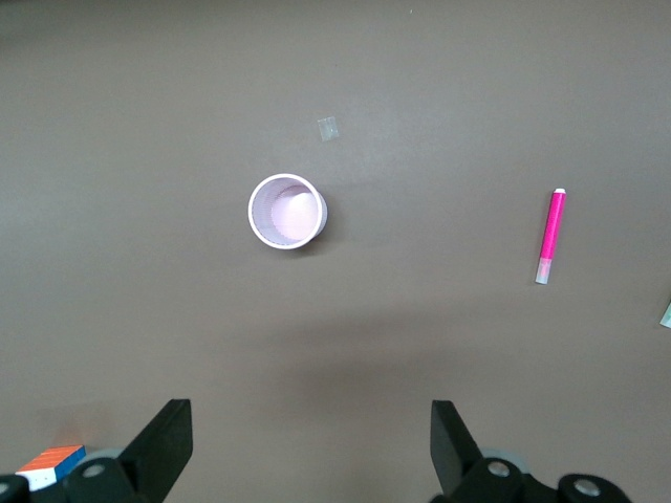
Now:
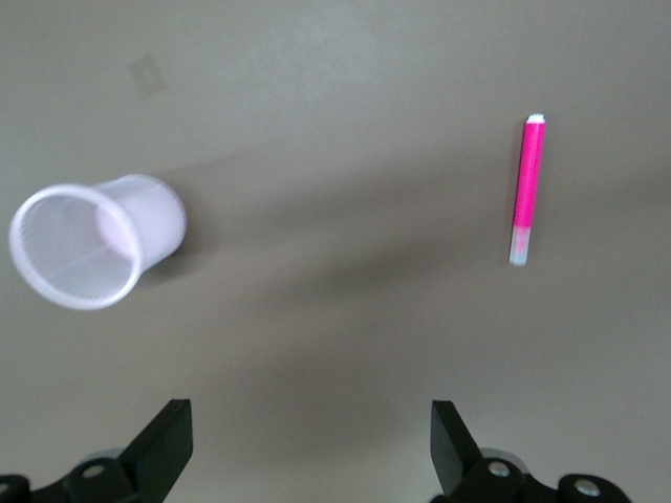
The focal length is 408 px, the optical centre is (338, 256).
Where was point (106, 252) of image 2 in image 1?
[274, 227]
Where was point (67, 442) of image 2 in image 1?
[192, 368]
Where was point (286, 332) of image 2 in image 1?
[375, 308]
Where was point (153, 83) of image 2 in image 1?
[331, 133]
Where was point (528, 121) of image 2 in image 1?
[555, 191]
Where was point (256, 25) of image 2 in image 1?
[400, 112]
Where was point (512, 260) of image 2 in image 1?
[537, 280]
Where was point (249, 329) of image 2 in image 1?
[349, 301]
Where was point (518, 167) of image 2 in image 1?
[546, 219]
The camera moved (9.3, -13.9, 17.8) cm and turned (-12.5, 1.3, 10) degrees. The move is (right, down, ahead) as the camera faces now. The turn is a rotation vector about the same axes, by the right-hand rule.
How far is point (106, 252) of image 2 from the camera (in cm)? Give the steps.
In image 1: (274, 227)
Lens distortion: small
Corrected for the turn = (274, 227) rotated by (12.5, -1.3, -10) degrees = (250, 148)
Disparity in x = 250 − 106 = 144 px
Pixels from centre = 250 − 338 = -88 px
Depth = (focal length × move right − pixels from centre × move ahead) / disparity = (408 × 9.3 − (-88) × 17.8) / 144 = (3794.4 − (-1566.4)) / 144 = 5360.8 / 144 = 37.2 cm
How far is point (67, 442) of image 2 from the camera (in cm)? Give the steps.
In image 1: (192, 368)
Lens distortion: small
Corrected for the turn = (192, 368) rotated by (12.5, -1.3, -10) degrees = (201, 301)
Disparity in y = 301 − 442 = -141 px
Pixels from centre = 301 − 256 = 45 px
Depth = (focal length × move down − pixels from centre × move ahead) / disparity = (408 × (-13.9) − 45 × 17.8) / (-141) = (-5671.2 − 801) / (-141) = -6472.2 / (-141) = 45.9 cm
